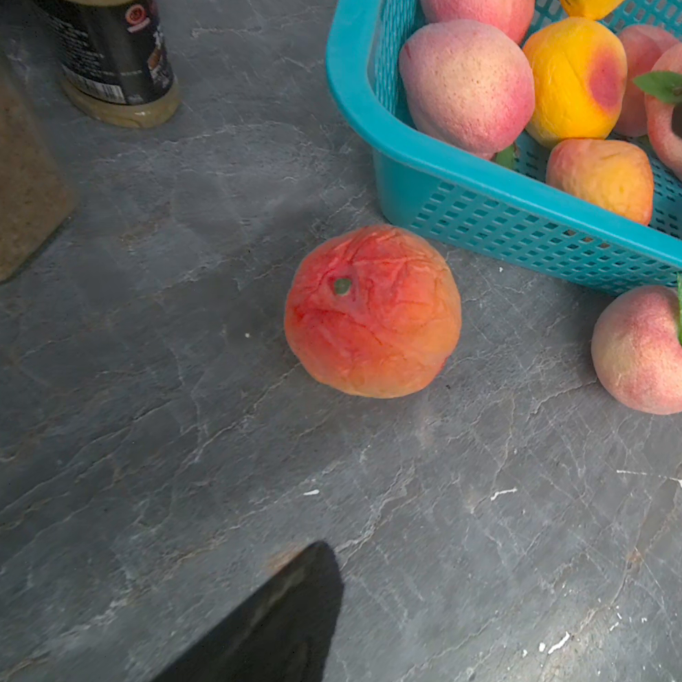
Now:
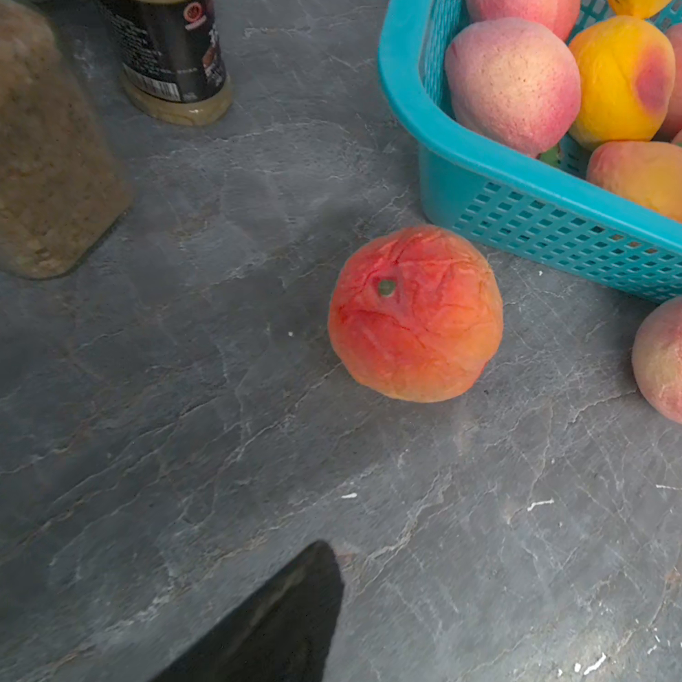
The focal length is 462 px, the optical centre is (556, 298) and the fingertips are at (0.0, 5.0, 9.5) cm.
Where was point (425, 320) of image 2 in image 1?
[380, 317]
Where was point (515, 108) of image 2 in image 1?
[470, 109]
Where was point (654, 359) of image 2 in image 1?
[610, 349]
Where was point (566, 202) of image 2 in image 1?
[519, 201]
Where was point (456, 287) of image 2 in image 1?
[411, 284]
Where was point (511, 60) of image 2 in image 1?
[464, 62]
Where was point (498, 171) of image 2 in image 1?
[451, 172]
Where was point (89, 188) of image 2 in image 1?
[30, 192]
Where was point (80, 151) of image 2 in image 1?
[18, 156]
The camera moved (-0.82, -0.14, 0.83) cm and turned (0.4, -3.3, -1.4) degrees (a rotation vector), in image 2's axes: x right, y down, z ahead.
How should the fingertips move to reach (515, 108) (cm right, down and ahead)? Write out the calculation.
Match in image 1: (470, 109)
Lens distortion: small, but non-square pixels can throw off triangulation
Depth by eye ~ 23.4 cm
Right of the camera ~ -2.1 cm
Down from the camera ~ -9.0 cm
From the fingertips = (right, down, depth) - fingertips = (-2.1, -9.0, 23.4) - (0.0, 5.0, 9.5) = (-2.1, -14.0, 13.9) cm
Between the fingers? no
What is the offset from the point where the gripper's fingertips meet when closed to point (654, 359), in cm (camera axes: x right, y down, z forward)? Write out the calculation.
Match in image 1: (610, 349)
Lens distortion: small
Without the rotation = (610, 349) rotated by (-0.4, 3.3, 1.4) degrees = (636, 354)
Shift in x = 636 - 654 = -18 px
Pixels from centre = 636 - 556 = 80 px
Depth = (focal length * move right - pixels from centre * move ahead) / shift = (462 * (-0.82) - 80 * 0.83) / (-18) = (-378.84 - 66.4) / (-18) = -445.24 / (-18) = 24.7 cm
Right of the camera ~ 5.2 cm
Down from the camera ~ 3.0 cm
From the fingertips = (right, down, depth) - fingertips = (5.2, 3.0, 24.7) - (0.0, 5.0, 9.5) = (5.2, -2.0, 15.2) cm
Between the fingers? no
